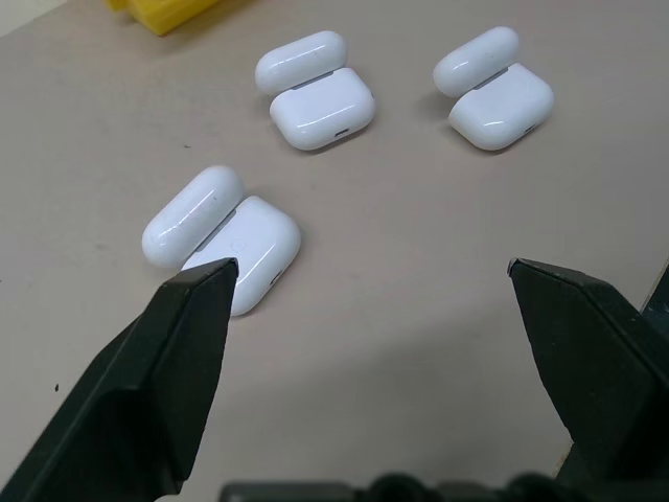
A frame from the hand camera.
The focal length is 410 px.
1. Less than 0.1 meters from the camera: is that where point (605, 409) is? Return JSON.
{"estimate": true}
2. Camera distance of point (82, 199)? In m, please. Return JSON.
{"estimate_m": 0.20}
